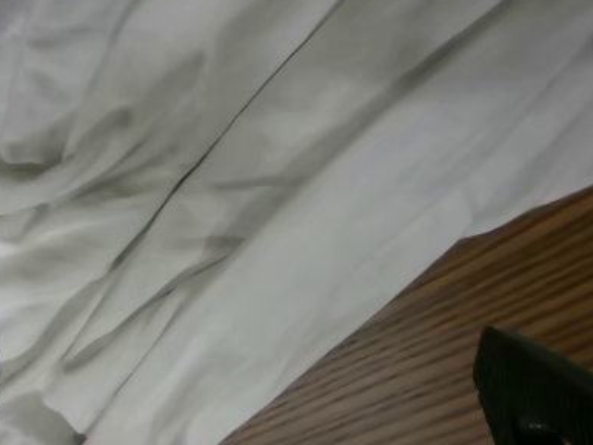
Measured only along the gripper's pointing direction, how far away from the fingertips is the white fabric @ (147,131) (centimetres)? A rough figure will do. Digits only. 12
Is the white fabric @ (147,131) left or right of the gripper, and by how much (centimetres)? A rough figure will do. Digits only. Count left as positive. 4
